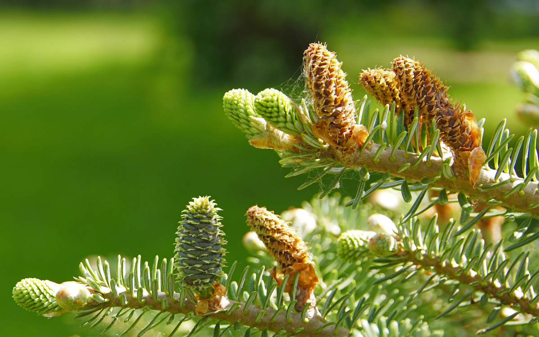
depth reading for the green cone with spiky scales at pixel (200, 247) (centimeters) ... 24.7
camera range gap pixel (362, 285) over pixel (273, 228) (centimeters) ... 5.8
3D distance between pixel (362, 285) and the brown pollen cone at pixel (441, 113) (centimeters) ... 10.2
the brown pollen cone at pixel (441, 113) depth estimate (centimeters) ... 24.3
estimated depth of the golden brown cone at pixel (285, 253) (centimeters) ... 26.3
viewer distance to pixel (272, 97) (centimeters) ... 23.7
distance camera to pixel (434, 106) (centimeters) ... 24.4
